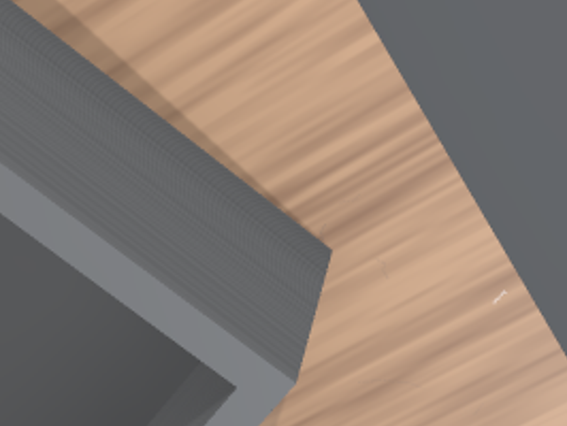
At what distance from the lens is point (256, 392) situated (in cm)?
17.1

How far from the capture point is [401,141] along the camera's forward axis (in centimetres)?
22.3

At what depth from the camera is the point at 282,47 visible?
221mm

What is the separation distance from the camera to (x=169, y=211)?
19.2 cm

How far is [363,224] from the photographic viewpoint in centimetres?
23.0

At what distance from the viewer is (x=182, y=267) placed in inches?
6.96

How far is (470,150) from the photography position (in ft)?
0.730
